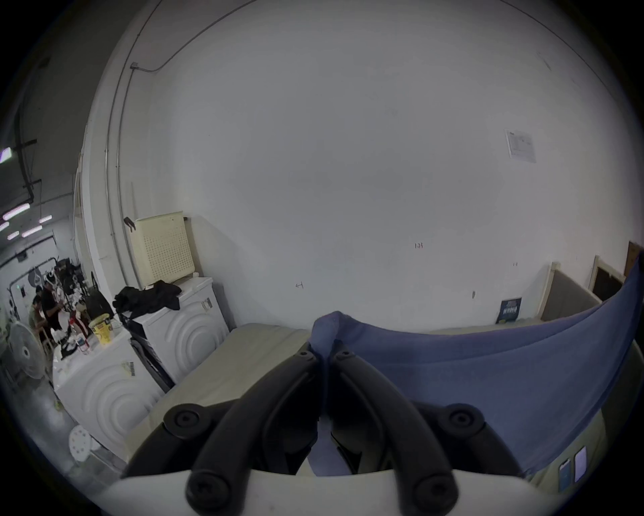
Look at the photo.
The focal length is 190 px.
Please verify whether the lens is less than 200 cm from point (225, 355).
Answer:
yep
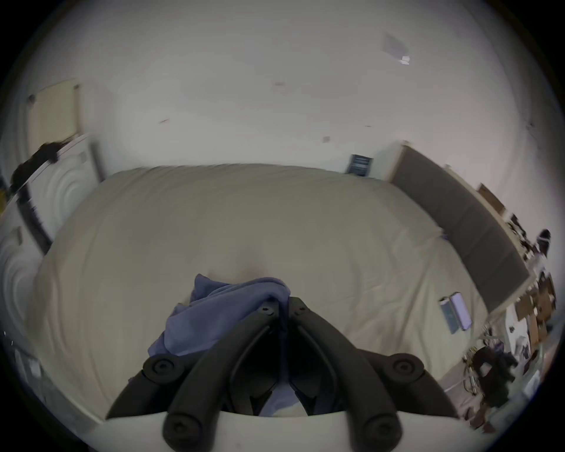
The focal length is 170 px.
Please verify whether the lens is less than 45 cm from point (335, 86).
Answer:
nope
